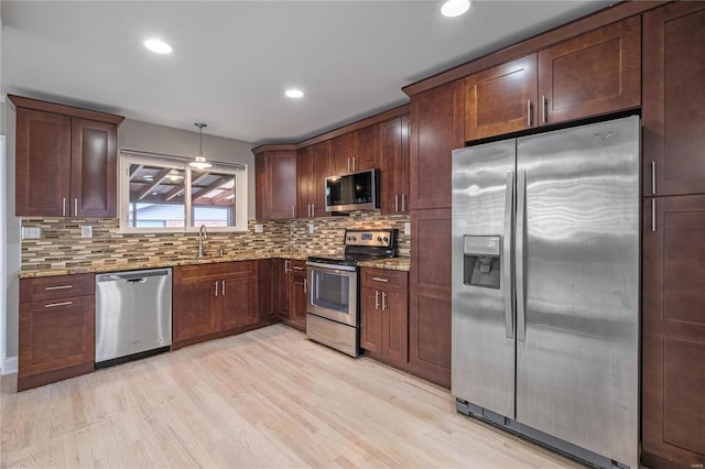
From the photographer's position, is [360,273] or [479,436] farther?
[360,273]

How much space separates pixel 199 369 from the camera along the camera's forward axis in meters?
3.12

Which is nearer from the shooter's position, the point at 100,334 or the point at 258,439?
the point at 258,439

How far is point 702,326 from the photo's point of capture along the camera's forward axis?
1.64 meters

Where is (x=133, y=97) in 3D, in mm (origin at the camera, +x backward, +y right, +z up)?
(-3123, -2030, 1273)

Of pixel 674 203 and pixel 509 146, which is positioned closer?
pixel 674 203

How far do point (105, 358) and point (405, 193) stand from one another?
3.24m

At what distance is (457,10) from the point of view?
1.89 m

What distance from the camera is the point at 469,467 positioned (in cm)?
182

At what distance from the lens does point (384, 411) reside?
7.84ft

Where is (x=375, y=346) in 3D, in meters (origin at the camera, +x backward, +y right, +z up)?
(-3.22, 0.22, -1.07)

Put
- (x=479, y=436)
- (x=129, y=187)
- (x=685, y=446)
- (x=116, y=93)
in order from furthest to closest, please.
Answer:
(x=129, y=187) > (x=116, y=93) > (x=479, y=436) > (x=685, y=446)

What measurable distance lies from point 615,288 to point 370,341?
2.08 m

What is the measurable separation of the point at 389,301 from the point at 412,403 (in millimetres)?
882

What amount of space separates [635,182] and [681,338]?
816 millimetres

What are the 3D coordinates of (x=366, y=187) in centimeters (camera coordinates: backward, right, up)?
(-361, 15, 50)

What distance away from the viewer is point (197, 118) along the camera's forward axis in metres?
3.74

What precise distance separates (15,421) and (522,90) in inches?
159

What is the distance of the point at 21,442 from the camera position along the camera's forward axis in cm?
205

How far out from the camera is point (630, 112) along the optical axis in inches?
73.2

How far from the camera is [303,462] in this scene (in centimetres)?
187

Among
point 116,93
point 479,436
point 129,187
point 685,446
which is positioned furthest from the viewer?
point 129,187

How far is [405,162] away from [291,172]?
1940mm
